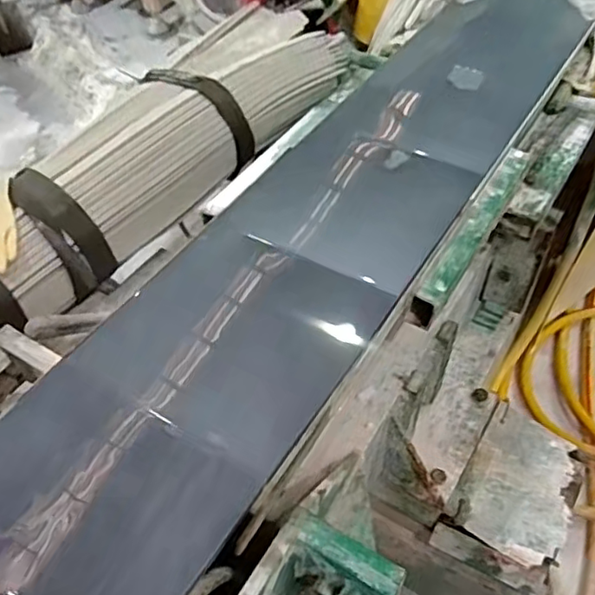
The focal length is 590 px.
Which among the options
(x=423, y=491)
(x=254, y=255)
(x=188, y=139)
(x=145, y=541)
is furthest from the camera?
(x=188, y=139)

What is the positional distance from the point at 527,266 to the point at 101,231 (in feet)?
2.578

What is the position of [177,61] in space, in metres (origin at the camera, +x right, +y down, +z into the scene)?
(-0.258, -0.504, 1.291)

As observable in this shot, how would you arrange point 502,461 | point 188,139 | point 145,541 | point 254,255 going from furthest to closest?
1. point 188,139
2. point 502,461
3. point 254,255
4. point 145,541

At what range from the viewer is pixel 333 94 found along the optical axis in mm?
1263

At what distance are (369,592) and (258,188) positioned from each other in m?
0.625

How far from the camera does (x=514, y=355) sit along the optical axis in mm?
1573

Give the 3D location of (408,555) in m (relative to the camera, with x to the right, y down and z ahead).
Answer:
(0.206, 0.481, 1.072)

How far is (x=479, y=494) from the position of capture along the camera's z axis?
3.267 feet

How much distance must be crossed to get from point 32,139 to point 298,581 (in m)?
2.304

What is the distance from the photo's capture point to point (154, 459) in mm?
636

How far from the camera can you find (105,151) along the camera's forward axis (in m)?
1.124

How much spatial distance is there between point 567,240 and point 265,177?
31.21 inches

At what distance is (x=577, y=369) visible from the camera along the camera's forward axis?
162.5 cm

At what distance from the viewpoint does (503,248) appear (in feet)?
3.650

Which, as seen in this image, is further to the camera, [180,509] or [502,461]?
[502,461]

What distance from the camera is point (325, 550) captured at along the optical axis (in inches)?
23.78

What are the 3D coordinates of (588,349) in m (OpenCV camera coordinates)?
(0.797, 0.145, 1.635)

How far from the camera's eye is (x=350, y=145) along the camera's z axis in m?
1.010

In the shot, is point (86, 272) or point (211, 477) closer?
point (211, 477)

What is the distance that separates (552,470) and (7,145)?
7.605 feet

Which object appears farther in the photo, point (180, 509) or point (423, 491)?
point (423, 491)

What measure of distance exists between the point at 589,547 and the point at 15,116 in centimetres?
258.1
